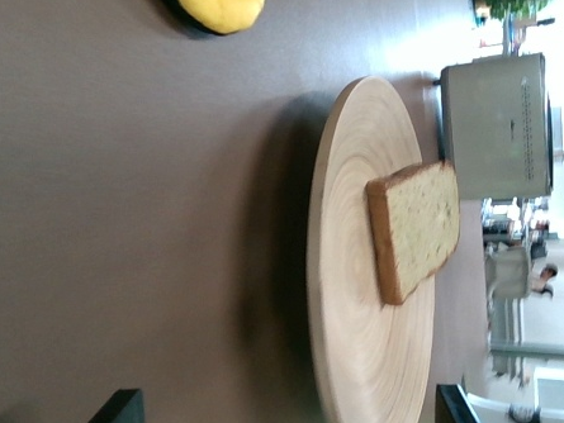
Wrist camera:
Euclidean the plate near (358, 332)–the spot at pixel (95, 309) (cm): 21
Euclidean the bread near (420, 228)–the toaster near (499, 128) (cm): 48
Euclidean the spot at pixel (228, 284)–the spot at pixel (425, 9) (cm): 70
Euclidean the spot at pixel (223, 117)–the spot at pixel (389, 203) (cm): 17
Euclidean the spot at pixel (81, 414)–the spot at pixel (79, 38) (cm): 13
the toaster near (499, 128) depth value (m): 0.81
